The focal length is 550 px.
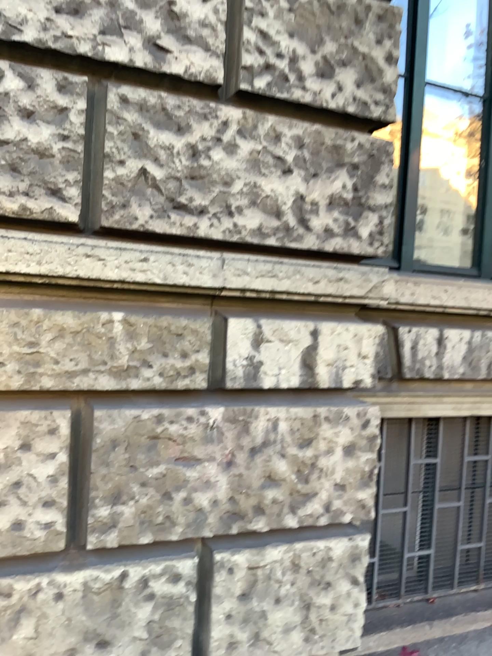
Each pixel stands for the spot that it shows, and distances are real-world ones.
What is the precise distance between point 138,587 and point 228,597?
0.33m

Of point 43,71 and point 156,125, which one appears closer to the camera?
point 43,71

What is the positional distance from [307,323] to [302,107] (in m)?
0.78

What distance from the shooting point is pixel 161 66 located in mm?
1758

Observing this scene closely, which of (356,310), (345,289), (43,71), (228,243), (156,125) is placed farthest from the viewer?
(356,310)

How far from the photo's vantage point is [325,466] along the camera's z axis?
6.72ft

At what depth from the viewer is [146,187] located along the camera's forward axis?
1766mm

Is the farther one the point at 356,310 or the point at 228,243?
the point at 356,310

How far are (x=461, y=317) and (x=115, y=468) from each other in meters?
1.81

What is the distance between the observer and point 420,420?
2.83 m

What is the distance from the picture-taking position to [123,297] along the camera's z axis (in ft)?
5.87

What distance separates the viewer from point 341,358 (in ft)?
6.74

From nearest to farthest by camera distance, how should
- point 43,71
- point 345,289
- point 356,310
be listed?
point 43,71, point 345,289, point 356,310

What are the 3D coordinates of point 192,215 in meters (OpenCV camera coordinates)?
(-0.18, -0.35, 1.82)

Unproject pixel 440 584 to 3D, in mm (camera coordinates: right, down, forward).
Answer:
(1047, 1409, 2932)

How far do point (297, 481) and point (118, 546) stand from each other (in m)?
0.66

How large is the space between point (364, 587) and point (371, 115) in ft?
6.82

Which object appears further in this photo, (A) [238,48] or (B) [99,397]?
(A) [238,48]

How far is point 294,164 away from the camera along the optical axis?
6.42ft

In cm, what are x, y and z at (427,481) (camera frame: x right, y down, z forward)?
(97, 85, 289)

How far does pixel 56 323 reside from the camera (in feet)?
5.42

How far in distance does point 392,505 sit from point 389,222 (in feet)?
4.95

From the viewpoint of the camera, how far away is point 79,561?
5.66 ft
